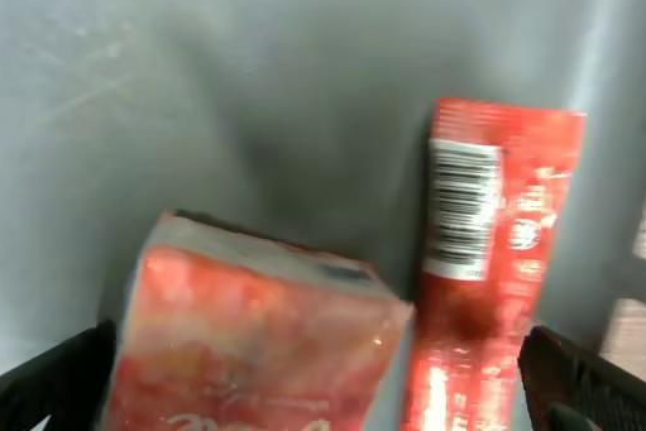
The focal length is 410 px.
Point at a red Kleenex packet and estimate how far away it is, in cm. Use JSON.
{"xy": [263, 325], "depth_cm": 7.4}
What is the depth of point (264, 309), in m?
0.074
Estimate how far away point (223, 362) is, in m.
0.074
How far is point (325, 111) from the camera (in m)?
0.095
